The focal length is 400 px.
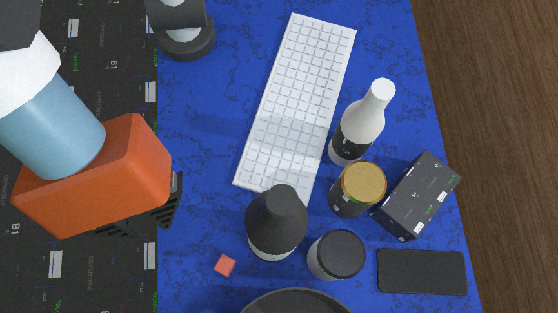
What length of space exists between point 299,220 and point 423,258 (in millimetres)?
303

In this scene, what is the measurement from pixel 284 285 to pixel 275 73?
1.210 feet

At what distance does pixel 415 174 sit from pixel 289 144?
20.9 cm

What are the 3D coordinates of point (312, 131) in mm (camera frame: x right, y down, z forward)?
(58, -44, 703)

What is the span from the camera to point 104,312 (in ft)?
4.362

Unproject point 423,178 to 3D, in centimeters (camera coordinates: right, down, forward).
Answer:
(22.5, 3.4, 63.1)

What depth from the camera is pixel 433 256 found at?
0.652 m

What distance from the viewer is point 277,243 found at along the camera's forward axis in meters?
0.451

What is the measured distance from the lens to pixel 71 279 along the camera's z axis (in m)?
1.356

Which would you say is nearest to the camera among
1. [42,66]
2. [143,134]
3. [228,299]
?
[42,66]

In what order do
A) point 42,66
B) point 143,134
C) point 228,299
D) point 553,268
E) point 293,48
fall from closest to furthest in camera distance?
1. point 42,66
2. point 143,134
3. point 228,299
4. point 293,48
5. point 553,268

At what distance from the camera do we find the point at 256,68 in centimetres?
75.2

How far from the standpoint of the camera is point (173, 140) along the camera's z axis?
700 millimetres

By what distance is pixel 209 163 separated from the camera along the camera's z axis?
2.265 feet

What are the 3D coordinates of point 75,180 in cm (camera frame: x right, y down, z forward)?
(-12.3, 1.5, 24.3)

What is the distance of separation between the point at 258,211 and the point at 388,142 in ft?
1.179

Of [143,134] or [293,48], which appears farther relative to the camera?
[293,48]

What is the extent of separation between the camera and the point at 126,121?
0.265m

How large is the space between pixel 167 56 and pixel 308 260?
1.457ft

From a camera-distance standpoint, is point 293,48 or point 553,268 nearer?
point 293,48

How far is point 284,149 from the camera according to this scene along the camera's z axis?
690 mm

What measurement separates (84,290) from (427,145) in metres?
1.202

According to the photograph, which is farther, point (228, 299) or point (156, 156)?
point (228, 299)
